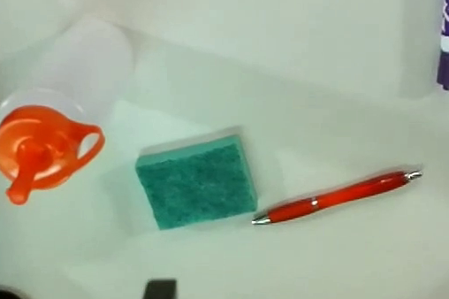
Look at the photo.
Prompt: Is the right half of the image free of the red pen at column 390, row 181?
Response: no

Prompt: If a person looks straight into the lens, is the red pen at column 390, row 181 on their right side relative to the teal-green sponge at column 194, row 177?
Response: no

